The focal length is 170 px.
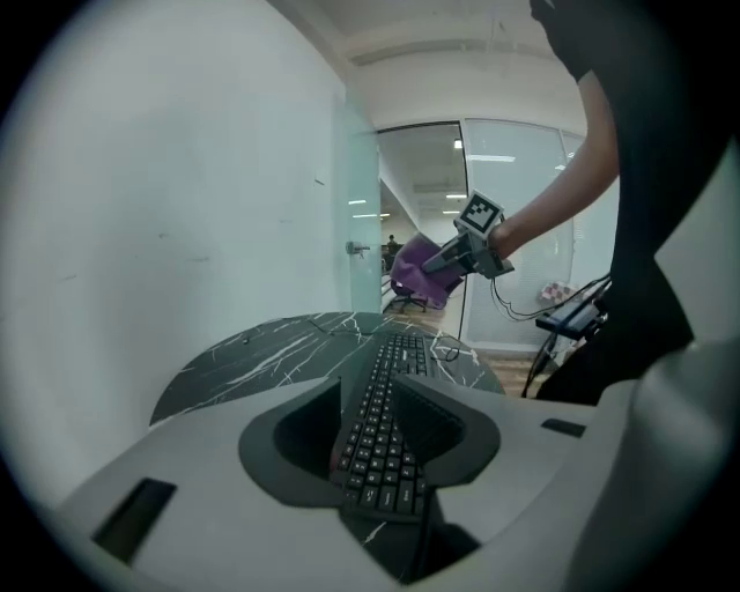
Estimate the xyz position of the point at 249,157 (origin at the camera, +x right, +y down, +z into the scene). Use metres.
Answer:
(-0.456, -0.520, 0.486)

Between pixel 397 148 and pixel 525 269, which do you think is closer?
pixel 525 269

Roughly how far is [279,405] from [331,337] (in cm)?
49.4

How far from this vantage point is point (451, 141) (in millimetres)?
1581

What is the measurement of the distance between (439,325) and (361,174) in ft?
7.005

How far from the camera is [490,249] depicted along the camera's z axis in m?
0.287

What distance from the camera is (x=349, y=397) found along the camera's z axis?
0.276 meters

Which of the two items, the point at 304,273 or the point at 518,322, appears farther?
the point at 518,322

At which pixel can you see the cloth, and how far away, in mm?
(414,272), 376 mm

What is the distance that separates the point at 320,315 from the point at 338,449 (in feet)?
1.969

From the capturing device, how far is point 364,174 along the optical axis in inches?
56.76

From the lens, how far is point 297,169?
2.405 ft

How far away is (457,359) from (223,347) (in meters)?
0.686

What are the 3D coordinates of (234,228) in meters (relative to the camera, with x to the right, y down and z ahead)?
(-0.470, -0.229, 0.500)

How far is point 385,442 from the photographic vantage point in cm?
19.2

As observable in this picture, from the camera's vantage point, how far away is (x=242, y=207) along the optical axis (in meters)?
0.514

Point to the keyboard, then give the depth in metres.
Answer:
[391,430], 0.212 metres

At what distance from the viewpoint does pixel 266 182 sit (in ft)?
1.931

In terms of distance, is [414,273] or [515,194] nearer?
[414,273]
